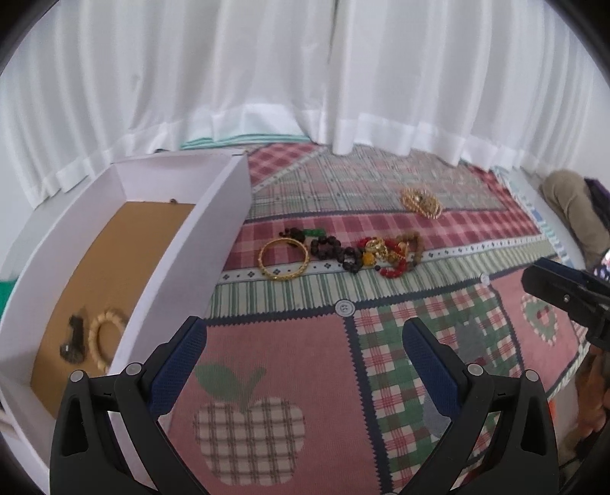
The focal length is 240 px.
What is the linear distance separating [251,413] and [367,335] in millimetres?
147

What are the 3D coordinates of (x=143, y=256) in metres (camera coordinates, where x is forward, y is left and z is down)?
(0.296, 0.241, 0.007)

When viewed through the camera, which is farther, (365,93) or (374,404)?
(365,93)

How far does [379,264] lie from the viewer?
1.009 feet

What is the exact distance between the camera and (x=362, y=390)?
0.656 ft

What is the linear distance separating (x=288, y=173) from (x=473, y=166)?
57.0 cm

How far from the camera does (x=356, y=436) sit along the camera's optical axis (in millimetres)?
167

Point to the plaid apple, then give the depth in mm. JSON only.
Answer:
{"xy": [248, 438], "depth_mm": 164}

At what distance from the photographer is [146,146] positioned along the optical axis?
47.4 centimetres

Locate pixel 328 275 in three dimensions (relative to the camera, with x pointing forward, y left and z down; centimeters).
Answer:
(29.2, -3.1, 2.9)

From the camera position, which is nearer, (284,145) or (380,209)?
(380,209)

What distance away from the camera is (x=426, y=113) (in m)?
0.474

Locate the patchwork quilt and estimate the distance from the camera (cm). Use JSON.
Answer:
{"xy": [275, 343], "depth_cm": 23.3}

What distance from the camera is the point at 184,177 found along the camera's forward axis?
337 mm

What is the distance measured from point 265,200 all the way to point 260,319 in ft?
0.698

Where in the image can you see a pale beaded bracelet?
[109, 335]

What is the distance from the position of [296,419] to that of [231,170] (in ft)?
0.951

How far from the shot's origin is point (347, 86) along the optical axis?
387mm

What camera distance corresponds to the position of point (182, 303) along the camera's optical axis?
198 mm
